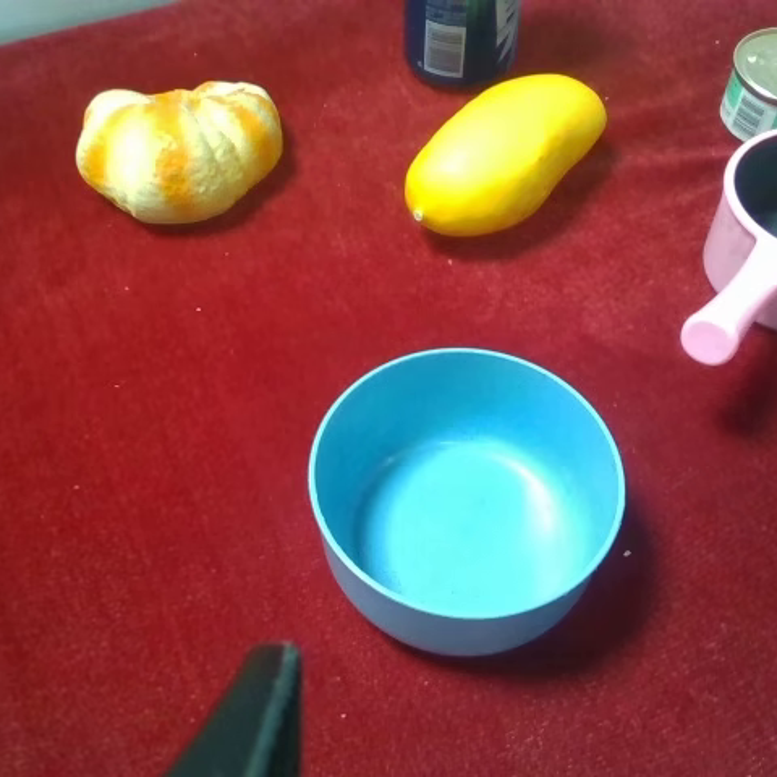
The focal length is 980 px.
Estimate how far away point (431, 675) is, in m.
0.360
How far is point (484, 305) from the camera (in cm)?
46.4
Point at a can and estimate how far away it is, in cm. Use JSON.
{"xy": [460, 41], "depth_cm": 52.8}
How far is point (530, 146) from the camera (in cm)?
45.5
